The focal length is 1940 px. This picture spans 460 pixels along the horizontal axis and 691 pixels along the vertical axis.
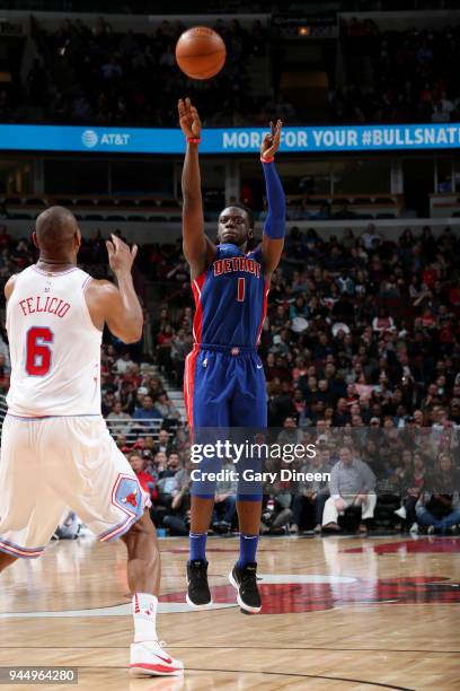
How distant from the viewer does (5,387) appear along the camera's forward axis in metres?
31.4

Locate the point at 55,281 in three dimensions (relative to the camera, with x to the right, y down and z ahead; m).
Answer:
(-0.83, -0.30, 9.22)

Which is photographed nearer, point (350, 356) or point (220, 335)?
point (220, 335)

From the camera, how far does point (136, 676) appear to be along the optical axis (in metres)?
9.14

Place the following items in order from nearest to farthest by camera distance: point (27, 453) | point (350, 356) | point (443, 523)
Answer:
1. point (27, 453)
2. point (443, 523)
3. point (350, 356)

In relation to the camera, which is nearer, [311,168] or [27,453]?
[27,453]

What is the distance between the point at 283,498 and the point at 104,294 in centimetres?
1810

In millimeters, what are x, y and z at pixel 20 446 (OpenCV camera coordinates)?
(-965, 466, 8943)

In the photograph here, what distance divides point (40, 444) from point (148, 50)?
4216 centimetres

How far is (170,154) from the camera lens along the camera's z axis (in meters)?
47.8

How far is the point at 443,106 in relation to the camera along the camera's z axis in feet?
157

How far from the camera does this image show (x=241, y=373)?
38.0 ft

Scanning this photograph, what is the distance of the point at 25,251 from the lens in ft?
135

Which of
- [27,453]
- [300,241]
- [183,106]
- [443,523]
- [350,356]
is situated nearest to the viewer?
[27,453]

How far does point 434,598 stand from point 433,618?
1.90m

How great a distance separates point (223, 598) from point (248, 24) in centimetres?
3945

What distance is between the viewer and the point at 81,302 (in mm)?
9123

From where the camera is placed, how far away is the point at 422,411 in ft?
98.2

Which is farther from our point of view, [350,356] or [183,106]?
[350,356]

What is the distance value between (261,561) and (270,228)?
28.6 ft

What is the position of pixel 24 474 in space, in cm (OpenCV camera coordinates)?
(-95, 59, 892)

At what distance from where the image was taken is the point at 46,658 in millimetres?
10045

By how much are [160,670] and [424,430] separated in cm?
1733
